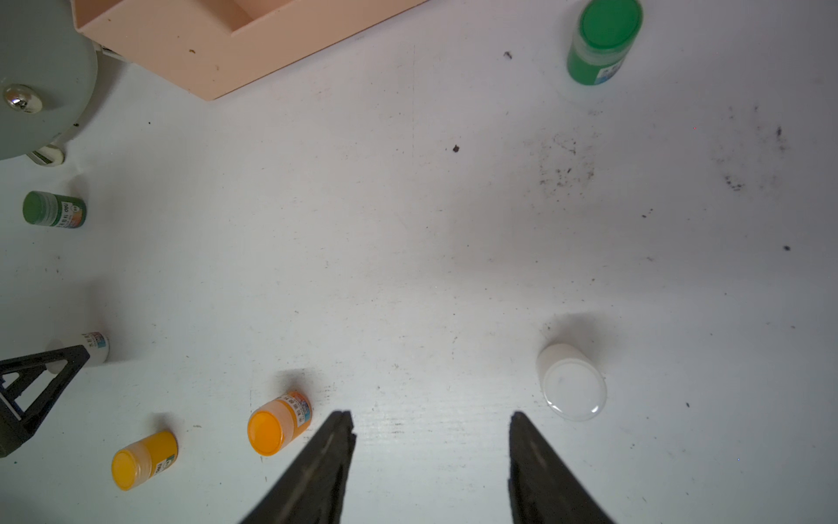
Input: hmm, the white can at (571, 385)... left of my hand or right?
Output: right
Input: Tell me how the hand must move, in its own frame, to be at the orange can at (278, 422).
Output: left by 4.2 inches; down by 4.3 inches; forward by 3.2 inches
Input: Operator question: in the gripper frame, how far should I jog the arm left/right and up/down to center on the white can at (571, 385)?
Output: right by 3.2 inches; down by 1.7 inches
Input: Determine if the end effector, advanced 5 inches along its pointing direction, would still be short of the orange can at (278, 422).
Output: no
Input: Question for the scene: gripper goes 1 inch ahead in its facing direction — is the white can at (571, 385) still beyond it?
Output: yes
